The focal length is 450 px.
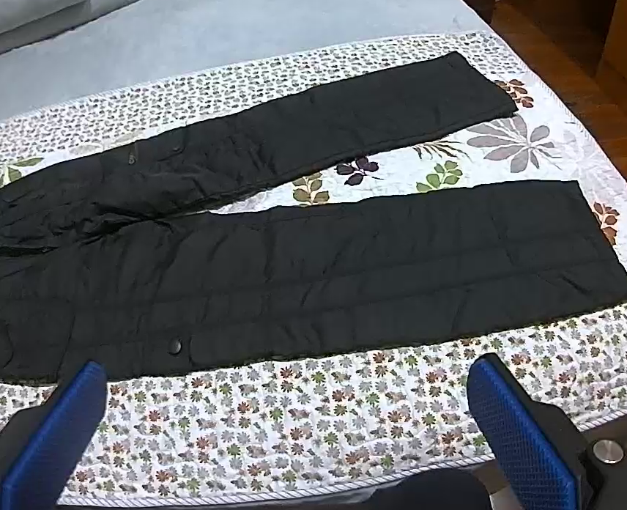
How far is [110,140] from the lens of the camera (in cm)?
77.0

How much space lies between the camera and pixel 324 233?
1.884ft

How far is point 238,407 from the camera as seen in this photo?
18.02 inches

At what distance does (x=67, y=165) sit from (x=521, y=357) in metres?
0.786

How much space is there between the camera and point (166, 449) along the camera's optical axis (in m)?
0.434

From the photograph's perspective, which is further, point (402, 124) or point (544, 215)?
point (402, 124)

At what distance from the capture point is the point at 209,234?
58.7 centimetres

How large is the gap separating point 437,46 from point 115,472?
93.9 cm

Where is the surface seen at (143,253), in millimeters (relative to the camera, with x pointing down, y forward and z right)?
(0, 575, -227)

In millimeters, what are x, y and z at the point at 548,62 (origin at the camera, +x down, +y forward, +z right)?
(-853, 1717, 1092)

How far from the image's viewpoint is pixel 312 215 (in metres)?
0.595

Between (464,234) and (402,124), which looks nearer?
(464,234)

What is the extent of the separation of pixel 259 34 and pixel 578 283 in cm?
84.1

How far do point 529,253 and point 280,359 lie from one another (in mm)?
330

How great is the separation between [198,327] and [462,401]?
1.003 feet

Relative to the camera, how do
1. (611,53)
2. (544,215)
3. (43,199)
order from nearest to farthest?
(544,215)
(43,199)
(611,53)

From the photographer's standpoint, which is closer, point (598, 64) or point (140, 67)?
point (140, 67)

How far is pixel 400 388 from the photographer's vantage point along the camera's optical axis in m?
0.454

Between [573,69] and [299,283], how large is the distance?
189.4 centimetres

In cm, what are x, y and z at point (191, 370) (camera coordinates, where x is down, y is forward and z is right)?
(13.1, 48.1, -13.5)

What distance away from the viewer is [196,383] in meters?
0.475

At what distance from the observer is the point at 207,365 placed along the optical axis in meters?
0.480

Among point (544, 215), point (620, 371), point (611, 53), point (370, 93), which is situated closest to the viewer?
point (620, 371)
